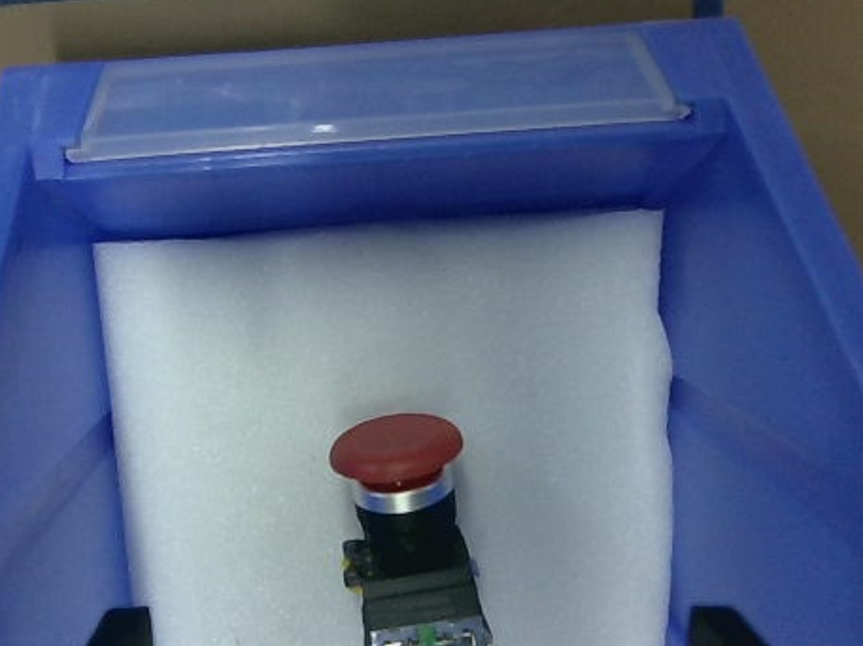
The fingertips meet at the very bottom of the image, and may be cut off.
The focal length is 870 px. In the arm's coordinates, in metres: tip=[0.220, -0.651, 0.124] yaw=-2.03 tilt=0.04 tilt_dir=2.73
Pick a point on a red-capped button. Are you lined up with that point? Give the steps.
Red-capped button: pixel (403, 448)
Where the gripper would land: (404, 472)
Offset right in the image ≈ 0.000 m
Offset up in the image ≈ 0.004 m
Image right, in the arm's axes = (cos(yaw), sin(yaw)) = (cos(-2.03), sin(-2.03)) = (-0.443, -0.896)
Image up, in the arm's axes = (-sin(yaw), cos(yaw)) = (0.896, -0.443)
Move = offset right × image right + offset up × image up = 0.000 × (-0.443, -0.896) + 0.004 × (0.896, -0.443) = (0.004, -0.002) m
Goal = tip + move = (0.220, -0.651) + (0.004, -0.002) = (0.224, -0.653) m
Distance to move = √(0.004² + (-0.002)²) = 0.004 m
Lined up (within 0.02 m)? 0.004 < 0.02, so yes
